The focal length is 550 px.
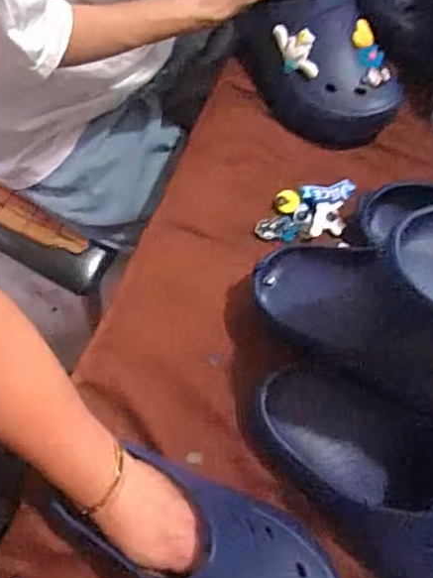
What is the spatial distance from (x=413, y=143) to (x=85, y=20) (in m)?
0.369

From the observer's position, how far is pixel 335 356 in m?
0.503

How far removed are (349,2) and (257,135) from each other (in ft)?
0.512

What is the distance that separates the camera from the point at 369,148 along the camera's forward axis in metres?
0.624

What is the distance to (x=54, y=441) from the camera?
1.212ft

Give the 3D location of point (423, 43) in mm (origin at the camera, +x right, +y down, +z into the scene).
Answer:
(212, -259, 628)

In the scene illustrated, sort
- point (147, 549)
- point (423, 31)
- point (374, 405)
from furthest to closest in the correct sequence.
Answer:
1. point (423, 31)
2. point (374, 405)
3. point (147, 549)

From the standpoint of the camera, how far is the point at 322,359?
50.6cm

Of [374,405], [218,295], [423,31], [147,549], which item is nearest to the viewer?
[147,549]

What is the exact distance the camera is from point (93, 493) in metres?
0.406

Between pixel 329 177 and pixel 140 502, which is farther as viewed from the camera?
pixel 329 177

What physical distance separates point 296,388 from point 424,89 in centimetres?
36.5

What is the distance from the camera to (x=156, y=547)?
0.405 meters

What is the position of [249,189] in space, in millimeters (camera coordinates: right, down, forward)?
(30, -103, 591)

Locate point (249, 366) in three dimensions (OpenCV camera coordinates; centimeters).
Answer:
(2.7, 7.2, 52.5)

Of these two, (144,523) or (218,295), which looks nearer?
(144,523)

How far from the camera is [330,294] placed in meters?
0.504

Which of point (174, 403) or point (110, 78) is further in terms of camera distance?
point (110, 78)

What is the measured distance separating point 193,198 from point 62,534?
0.350 meters

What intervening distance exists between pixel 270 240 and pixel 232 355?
0.409ft

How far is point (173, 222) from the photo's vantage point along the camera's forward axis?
0.581 metres

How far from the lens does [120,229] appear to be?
28.43 inches

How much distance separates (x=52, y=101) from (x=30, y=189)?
123 millimetres
